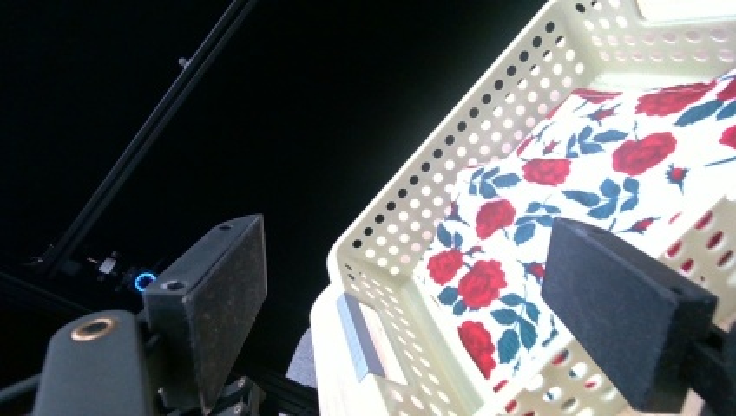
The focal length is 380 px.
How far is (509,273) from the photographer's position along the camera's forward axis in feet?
0.777

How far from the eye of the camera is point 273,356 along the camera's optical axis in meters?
1.326

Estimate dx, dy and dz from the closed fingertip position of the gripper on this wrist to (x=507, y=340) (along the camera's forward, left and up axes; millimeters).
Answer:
(111, -74, -72)

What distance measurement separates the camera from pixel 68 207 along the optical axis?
912 mm

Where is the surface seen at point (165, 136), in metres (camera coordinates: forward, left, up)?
(0.877, 0.471, 0.168)

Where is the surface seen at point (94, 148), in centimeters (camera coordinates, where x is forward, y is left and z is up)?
(86.6, 63.1, 13.8)

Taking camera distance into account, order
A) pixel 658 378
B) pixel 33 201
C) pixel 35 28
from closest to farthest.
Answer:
pixel 658 378 → pixel 35 28 → pixel 33 201

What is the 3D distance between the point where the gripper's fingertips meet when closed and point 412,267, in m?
0.250

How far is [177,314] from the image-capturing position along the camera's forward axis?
2.52 inches

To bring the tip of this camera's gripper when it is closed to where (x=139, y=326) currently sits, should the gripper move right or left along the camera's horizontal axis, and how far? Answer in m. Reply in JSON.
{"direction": "left", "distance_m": 0.048}

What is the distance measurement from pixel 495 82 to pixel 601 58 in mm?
88

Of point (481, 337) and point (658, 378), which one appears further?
point (481, 337)

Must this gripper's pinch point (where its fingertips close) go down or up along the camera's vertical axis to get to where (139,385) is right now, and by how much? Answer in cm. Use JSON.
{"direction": "down", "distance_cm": 1.7}

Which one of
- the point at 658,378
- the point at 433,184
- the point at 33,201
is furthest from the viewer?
the point at 33,201

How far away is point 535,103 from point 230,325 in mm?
324

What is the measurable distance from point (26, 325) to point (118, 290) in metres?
0.197

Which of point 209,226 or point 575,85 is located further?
point 209,226

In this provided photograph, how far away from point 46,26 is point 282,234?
681 millimetres

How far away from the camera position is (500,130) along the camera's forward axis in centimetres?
32.8

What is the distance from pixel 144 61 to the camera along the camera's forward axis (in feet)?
2.660

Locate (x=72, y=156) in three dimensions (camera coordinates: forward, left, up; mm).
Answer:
(866, 684, 118)

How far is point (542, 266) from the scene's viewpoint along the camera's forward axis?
0.225m

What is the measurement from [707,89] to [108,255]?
3.965 feet

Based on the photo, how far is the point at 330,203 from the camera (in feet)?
3.469

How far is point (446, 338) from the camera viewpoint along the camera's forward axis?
0.284 meters

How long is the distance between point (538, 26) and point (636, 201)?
0.559 feet

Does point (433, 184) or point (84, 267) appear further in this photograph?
point (84, 267)
